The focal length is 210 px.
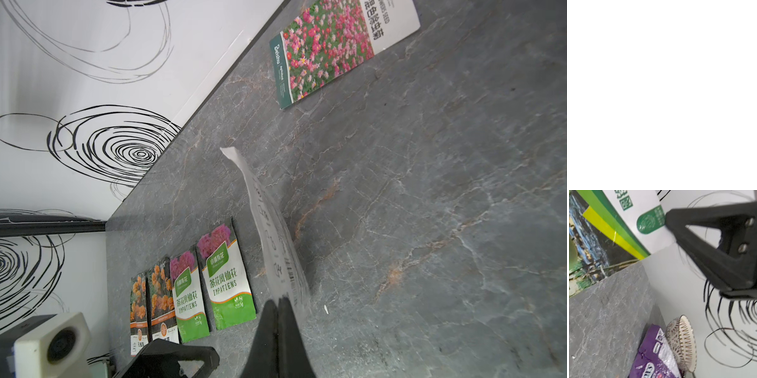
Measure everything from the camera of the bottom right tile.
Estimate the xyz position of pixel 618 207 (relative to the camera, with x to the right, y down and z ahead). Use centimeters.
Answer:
(-3.6, -5.7, 15.7)

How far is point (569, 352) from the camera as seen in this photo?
24.0 centimetres

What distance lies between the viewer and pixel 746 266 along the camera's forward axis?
0.562ft

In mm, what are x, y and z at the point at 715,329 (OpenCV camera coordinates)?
(130, 111, 600)

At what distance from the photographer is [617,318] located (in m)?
0.35

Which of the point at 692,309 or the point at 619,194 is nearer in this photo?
the point at 619,194

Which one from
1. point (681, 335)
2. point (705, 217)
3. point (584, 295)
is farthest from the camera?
point (681, 335)

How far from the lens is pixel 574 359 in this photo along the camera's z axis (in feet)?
0.81

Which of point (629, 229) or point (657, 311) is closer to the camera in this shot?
point (629, 229)

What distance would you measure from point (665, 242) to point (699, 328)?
1.520 feet

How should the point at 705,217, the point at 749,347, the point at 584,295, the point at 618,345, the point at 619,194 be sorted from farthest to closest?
1. the point at 749,347
2. the point at 618,345
3. the point at 584,295
4. the point at 705,217
5. the point at 619,194

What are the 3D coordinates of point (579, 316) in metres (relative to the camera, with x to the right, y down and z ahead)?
(-0.114, 0.041, 0.267)

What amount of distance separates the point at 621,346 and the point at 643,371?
6.6 cm

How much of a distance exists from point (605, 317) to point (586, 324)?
0.05 metres

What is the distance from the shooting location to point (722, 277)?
0.18m

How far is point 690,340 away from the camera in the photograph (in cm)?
51.5

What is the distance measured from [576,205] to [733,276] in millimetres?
131

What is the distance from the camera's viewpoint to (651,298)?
0.51m

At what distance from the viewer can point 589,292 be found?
29.4 cm

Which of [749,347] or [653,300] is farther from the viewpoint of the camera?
[749,347]

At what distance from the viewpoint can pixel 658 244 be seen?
7.01 inches

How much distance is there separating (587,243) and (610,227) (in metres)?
0.02

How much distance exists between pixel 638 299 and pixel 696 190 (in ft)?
0.84
